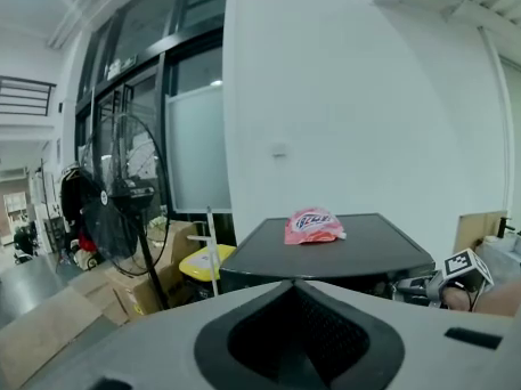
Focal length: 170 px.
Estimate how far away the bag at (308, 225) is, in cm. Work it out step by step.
True span ≈ 21.9 cm
Edges: (285, 227), (341, 223)
Span in pixels = √((341 - 285)² + (227 - 223)²) = 56 px
Distance from the camera = focal length · true span / span in pixels = 170 · 21.9 / 56 = 66.5 cm
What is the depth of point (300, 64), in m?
0.987
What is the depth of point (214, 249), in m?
0.785
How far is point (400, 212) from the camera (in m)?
1.057
